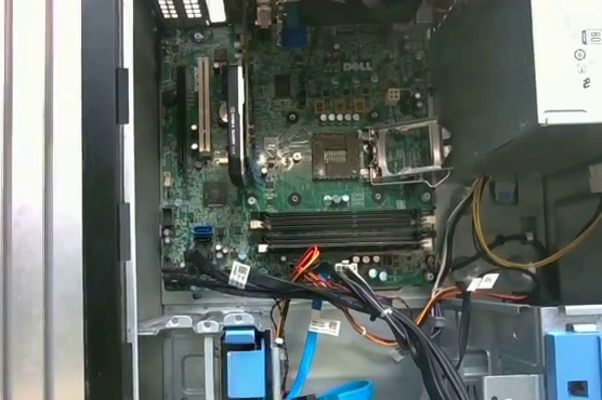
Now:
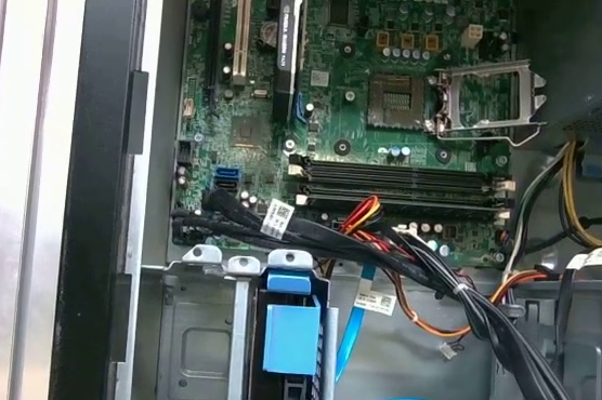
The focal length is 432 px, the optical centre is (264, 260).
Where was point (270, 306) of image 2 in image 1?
[229, 353]
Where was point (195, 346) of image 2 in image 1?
[191, 369]
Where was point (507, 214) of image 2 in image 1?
[429, 243]
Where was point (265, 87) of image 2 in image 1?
[228, 155]
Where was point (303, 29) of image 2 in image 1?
[247, 124]
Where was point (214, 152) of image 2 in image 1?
[191, 213]
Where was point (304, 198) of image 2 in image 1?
[265, 247]
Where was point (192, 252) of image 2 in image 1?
[171, 320]
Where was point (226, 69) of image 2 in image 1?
[194, 146]
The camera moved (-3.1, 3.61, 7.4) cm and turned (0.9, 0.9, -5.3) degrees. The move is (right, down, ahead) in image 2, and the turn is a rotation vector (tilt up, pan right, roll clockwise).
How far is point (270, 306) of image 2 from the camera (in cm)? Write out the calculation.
Match in image 1: (229, 353)
Lens distortion: small
With the camera's turn undone = (229, 353) rotated by (-0.9, -0.9, 5.3) degrees = (213, 356)
Shift in x = 213 − 270 = -57 px
Pixels from centre = 213 − 264 = -51 px
Depth = (focal length × move right − pixels from centre × move ahead) ÷ shift = (432 × (-3.1) − (-51) × 7.4) ÷ (-57) = (-1339.2 − (-377.4)) ÷ (-57) = -961.8 ÷ (-57) = 16.9 cm
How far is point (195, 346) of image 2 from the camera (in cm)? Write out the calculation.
Match in image 1: (191, 369)
Lens distortion: small
With the camera's turn undone = (191, 369) rotated by (-0.9, -0.9, 5.3) degrees = (174, 369)
Shift in y = 369 − 346 = 23 px
Pixels from centre = 369 − 260 = 109 px
Depth = (focal length × move down − pixels from centre × move ahead) ÷ shift = (432 × 3.61 − 109 × 7.4) ÷ 23 = (1559.52 − 806.6) ÷ 23 = 752.92 ÷ 23 = 32.7 cm
